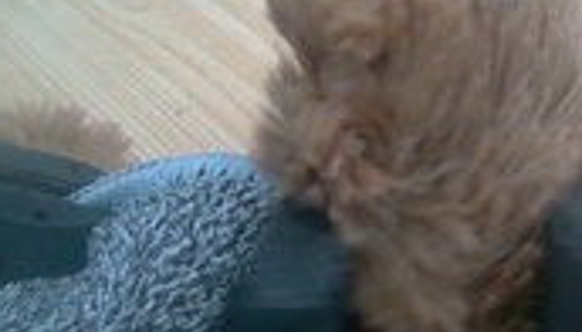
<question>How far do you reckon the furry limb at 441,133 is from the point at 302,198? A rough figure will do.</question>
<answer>~2 cm</answer>
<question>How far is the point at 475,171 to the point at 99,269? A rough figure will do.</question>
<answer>~7 cm</answer>
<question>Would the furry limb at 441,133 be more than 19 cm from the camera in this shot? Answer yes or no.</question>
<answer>no</answer>
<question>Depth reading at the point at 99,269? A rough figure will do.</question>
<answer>~13 cm</answer>
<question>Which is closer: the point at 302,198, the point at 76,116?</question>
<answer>the point at 302,198</answer>
